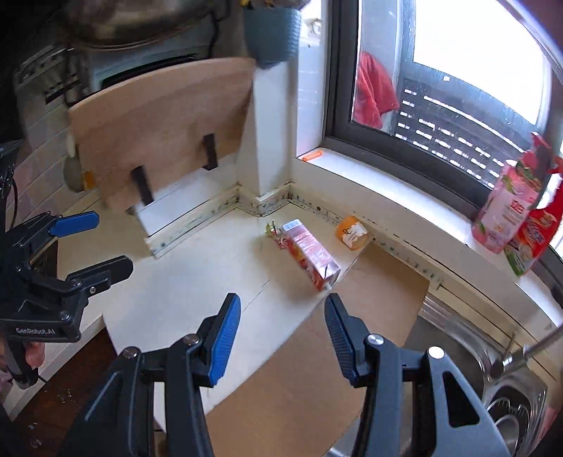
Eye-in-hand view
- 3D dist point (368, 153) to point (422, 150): 0.14 m
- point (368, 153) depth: 0.47 m
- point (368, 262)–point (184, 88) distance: 0.45 m
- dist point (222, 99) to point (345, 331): 0.38 m
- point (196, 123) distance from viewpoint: 0.30 m
